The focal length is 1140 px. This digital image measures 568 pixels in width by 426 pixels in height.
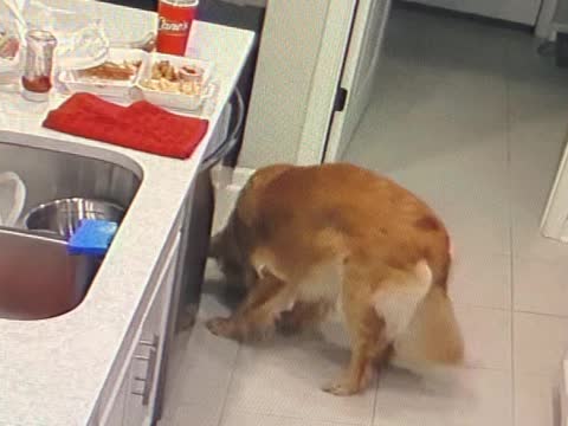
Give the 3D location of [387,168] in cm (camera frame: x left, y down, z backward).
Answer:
(-35, -15, -386)

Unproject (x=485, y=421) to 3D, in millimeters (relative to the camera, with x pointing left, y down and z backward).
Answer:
(-494, 511, -2806)

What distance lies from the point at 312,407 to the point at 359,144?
4.65 ft

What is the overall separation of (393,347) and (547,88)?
217 cm

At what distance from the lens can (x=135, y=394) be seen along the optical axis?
1967mm

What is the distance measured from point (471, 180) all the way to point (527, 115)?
0.66 m

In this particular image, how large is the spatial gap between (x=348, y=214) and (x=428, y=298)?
278 millimetres

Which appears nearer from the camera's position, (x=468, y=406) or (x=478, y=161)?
(x=468, y=406)

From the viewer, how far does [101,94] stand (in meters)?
2.14

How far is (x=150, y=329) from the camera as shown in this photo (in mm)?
2018

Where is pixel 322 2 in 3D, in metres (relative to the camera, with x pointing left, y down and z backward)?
(-0.11, -0.58, -3.18)

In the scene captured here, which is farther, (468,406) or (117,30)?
(468,406)

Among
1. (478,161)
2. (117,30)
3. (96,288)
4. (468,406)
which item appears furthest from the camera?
(478,161)

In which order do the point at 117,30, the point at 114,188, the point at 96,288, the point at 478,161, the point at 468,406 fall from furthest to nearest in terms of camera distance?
the point at 478,161 → the point at 468,406 → the point at 117,30 → the point at 114,188 → the point at 96,288

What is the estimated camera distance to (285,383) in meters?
2.83

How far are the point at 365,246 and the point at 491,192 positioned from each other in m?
1.31

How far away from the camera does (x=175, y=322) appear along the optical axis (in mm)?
2489

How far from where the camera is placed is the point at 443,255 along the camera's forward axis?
2.70 m

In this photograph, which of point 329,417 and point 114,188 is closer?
point 114,188

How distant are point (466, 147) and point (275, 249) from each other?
1.52 m

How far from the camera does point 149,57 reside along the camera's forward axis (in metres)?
2.25

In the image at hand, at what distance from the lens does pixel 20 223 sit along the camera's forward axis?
2005 millimetres

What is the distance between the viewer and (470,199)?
375 cm
